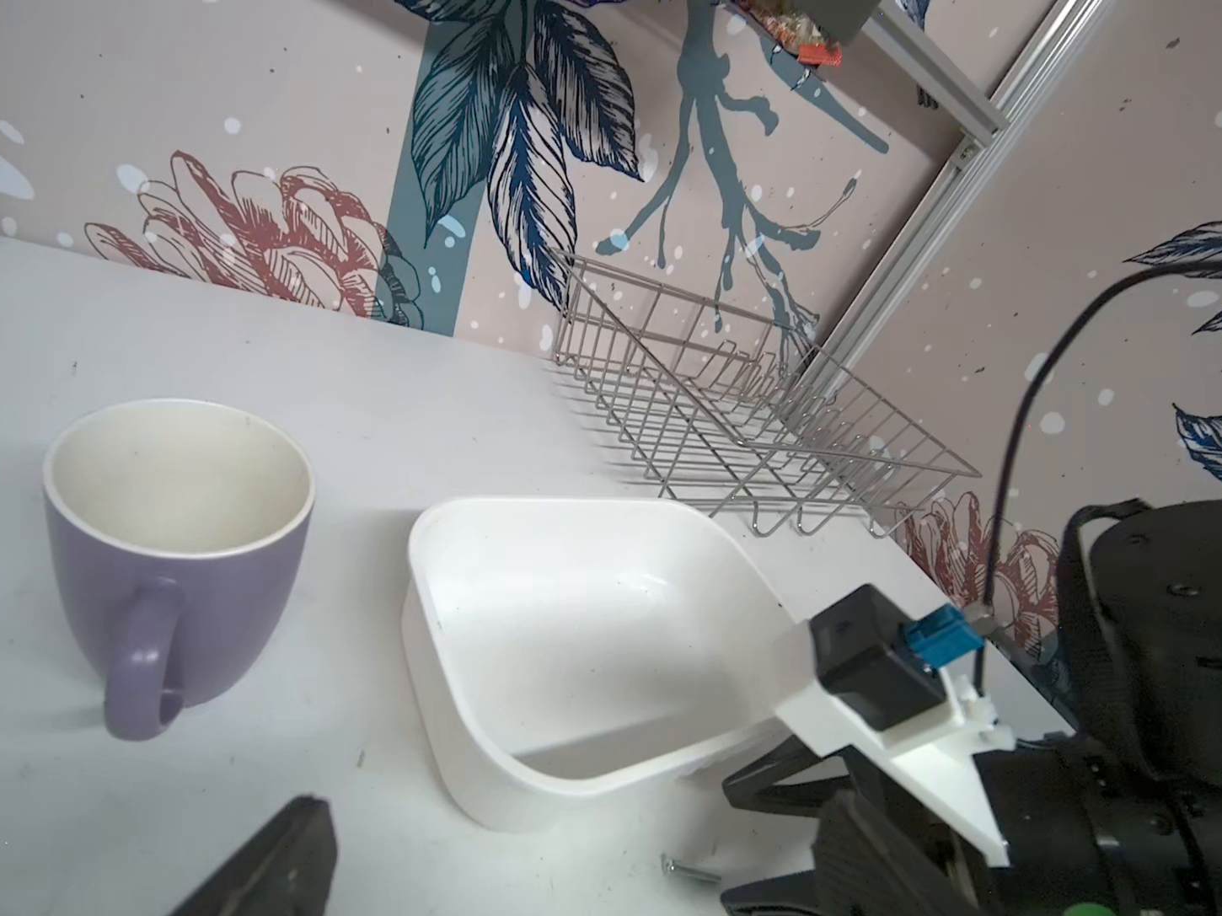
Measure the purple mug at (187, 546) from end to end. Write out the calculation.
Real size ~ 11.6 cm
Endpoints: (162, 399), (214, 696)
Apparent size = sqrt((214 - 162)**2 + (696 - 399)**2) = 302 px
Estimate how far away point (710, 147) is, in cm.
61.4
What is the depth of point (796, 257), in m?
0.76
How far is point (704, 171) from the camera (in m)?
0.63
